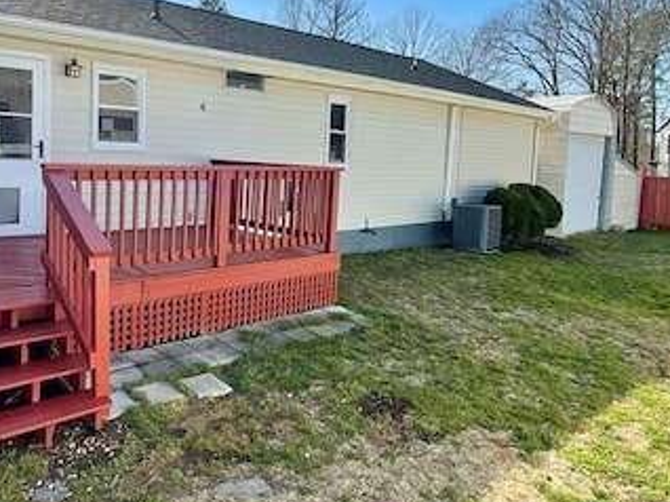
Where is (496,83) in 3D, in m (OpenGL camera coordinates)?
(7.83, 8.57, -29.46)

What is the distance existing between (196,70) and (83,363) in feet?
15.1

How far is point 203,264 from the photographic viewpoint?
16.9ft

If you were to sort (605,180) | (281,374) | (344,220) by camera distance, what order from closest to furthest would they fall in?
(281,374) → (344,220) → (605,180)

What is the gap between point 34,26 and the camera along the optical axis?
16.2ft

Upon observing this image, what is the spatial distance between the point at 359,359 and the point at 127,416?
6.86 feet

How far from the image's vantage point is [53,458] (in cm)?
315

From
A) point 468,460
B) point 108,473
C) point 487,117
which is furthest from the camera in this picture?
point 487,117

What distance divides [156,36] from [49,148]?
1.80 meters

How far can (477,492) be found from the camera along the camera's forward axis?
3337 mm

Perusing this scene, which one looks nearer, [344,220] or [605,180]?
[344,220]

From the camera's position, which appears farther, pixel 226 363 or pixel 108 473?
pixel 226 363

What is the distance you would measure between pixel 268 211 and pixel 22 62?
303cm

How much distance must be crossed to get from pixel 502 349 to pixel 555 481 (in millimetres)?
2255

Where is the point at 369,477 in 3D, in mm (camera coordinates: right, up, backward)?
(155, -1234, -3359)

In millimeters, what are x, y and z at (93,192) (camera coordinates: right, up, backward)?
(-1902, 457, -4194)

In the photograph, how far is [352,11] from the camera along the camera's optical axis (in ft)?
86.7

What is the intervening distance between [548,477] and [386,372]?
1529 millimetres

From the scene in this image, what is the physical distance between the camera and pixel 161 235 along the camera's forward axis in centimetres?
462

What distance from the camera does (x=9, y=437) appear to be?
10.5 ft

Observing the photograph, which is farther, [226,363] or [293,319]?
[293,319]

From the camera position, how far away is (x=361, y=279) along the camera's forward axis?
801cm

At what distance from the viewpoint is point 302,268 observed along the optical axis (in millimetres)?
6003
